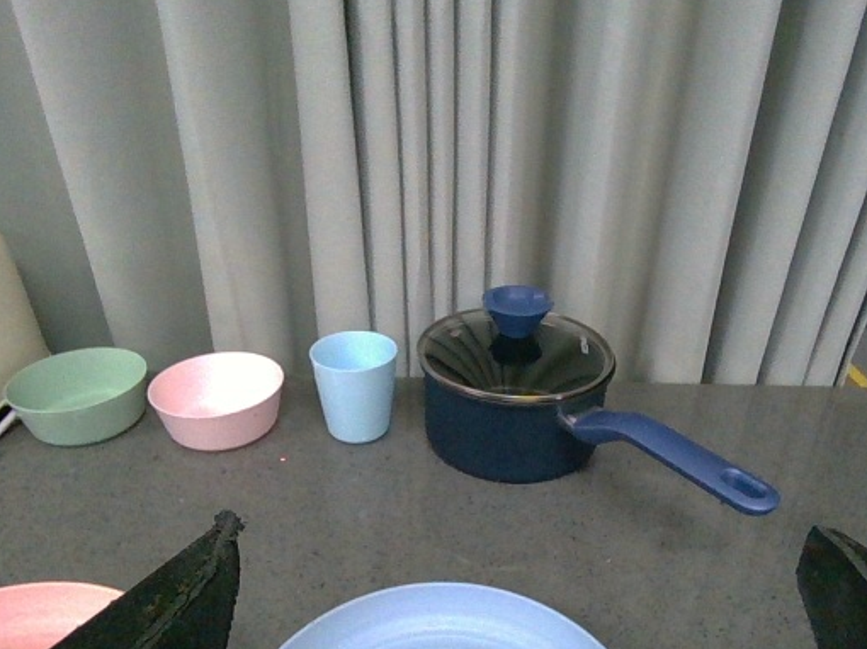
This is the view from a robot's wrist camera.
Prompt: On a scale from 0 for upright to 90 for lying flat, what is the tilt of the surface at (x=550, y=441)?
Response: Around 8°

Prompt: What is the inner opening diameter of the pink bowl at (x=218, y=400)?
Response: Around 0.105 metres

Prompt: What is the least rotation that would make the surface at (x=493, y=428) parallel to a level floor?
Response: Around 83°

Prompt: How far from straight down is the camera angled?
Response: Around 67°

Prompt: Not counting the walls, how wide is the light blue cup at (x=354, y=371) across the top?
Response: Around 0.079 metres

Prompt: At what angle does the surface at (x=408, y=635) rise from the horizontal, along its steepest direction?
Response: Around 23°

